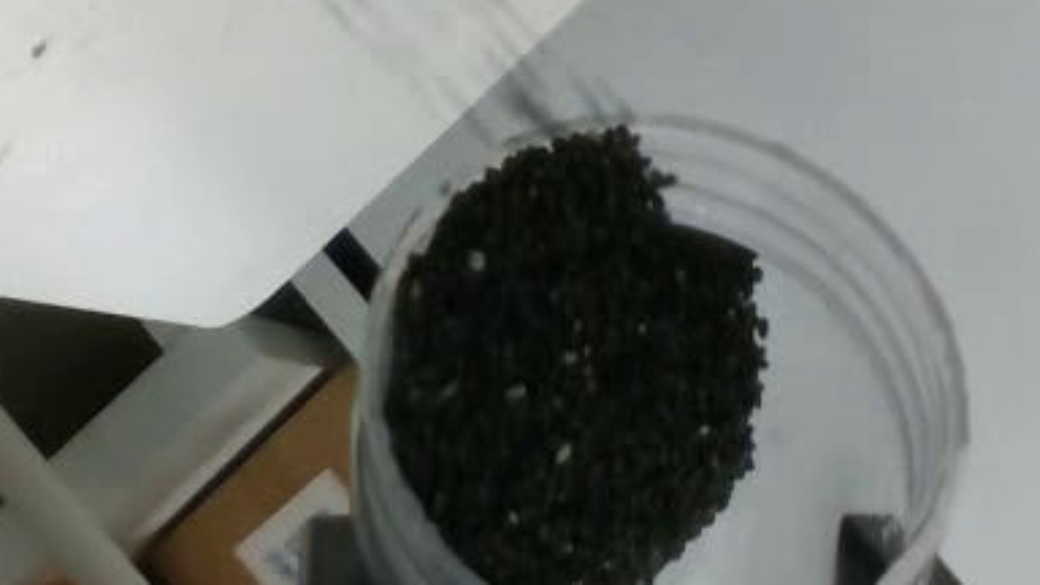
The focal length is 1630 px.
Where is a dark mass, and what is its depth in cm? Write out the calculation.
Position in the image: (572, 375)
Opposite edges: (434, 233), (713, 513)
Apparent size = √((713 - 434)² + (513 - 233)²) = 395 px
Real size ≈ 4.7 cm
Distance = focal length · real size / apparent size = 1630 · 4.7 / 395 = 19.4 cm
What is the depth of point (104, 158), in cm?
51.5
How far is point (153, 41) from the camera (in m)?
0.477
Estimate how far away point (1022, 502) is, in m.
0.918
